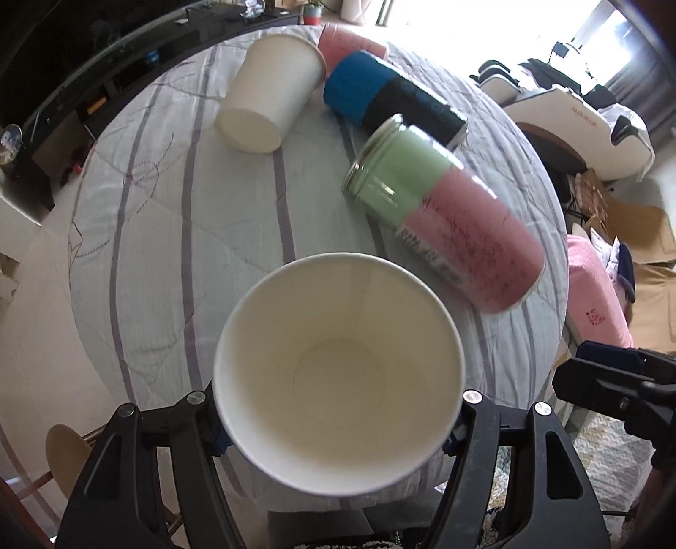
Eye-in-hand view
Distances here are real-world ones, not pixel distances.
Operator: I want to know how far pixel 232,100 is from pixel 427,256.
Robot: 0.162 m
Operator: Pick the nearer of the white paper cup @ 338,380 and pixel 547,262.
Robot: the white paper cup @ 338,380
